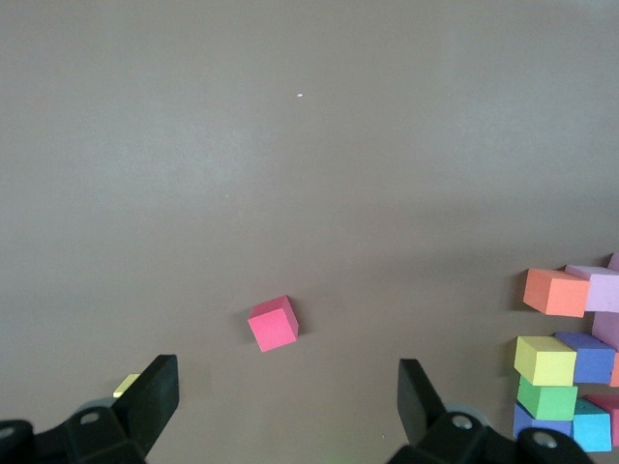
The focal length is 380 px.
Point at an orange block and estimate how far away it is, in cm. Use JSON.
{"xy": [553, 292], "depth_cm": 57.1}
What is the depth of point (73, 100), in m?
0.592
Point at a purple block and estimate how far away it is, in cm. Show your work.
Position in the image: (603, 299)
Edge pixels: (591, 267), (591, 310)
Apparent span = 310 - 267 = 43 px
True span ≈ 7.0 cm
Depth = focal length * true span / apparent span = 380 * 7.0 / 43 = 61.9 cm
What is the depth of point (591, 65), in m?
0.579
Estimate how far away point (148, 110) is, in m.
0.594
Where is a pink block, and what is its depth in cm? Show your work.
Position in the image: (274, 324)
Edge pixels: (265, 301), (281, 345)
Apparent span = sqrt((281 - 265)^2 + (345 - 301)^2) = 47 px
True span ≈ 7.7 cm
Depth = focal length * true span / apparent span = 380 * 7.7 / 47 = 62.3 cm
